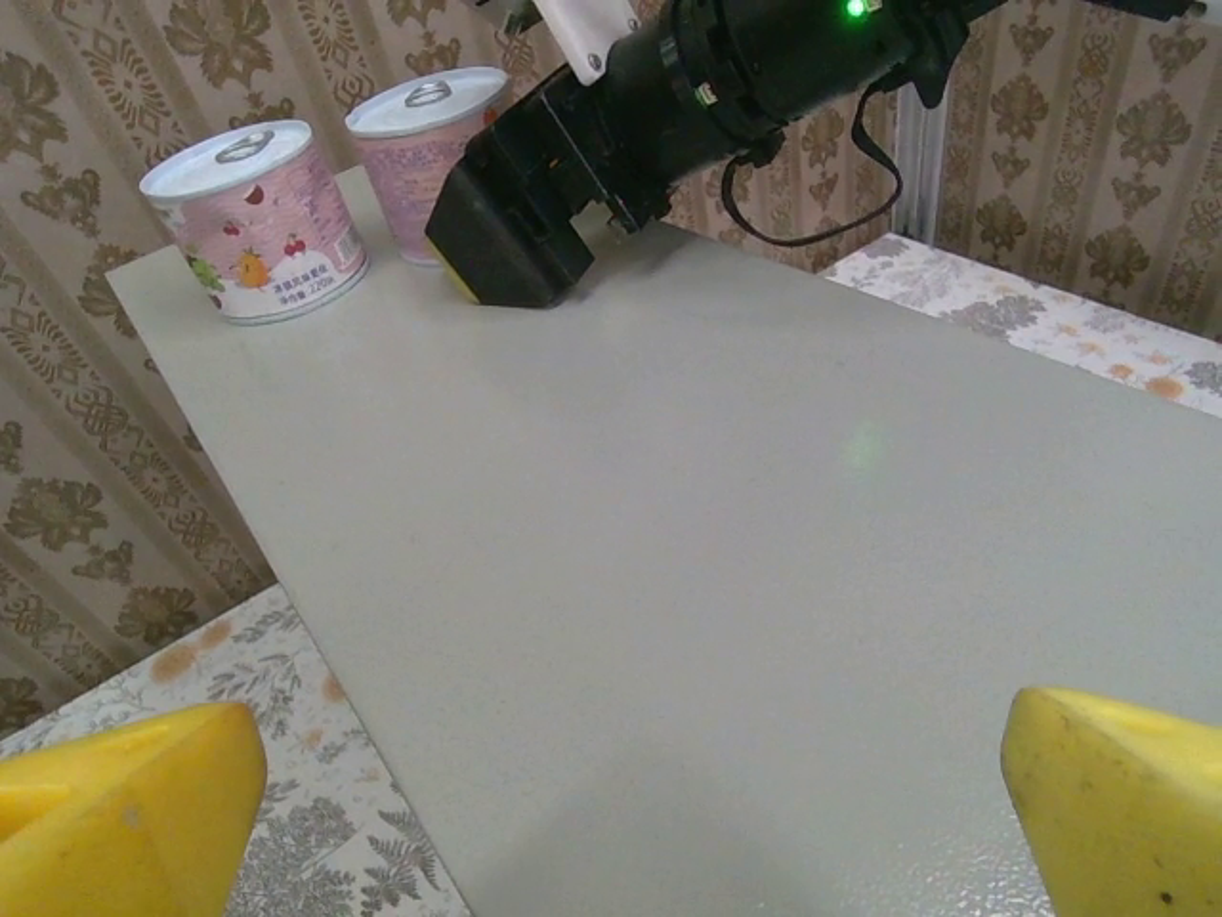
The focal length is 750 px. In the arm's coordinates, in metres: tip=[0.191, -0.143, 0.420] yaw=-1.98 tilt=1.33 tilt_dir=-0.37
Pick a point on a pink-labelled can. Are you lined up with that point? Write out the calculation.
Pink-labelled can: at (413, 128)
Where the gripper would land, going straight down: (690, 903)
Gap right in the image ~ -0.086 m
Gap up in the image ~ 0.279 m
Image right, in the arm's axes = (cos(yaw), sin(yaw)) = (cos(-1.98), sin(-1.98)) = (-0.398, -0.917)
Image up, in the arm's axes = (-sin(yaw), cos(yaw)) = (0.917, -0.398)
Move = gap right * image right + gap up * image up = -0.086 * (-0.398, -0.917) + 0.279 * (0.917, -0.398) = (0.290, -0.032) m
Goal = tip + move = (0.191, -0.143) + (0.290, -0.032) = (0.481, -0.175) m
Distance to move = sqrt(0.290**2 + (-0.032)**2) = 0.292 m
Lined up (within 0.02 m)? 0.292 >= 0.02, so no
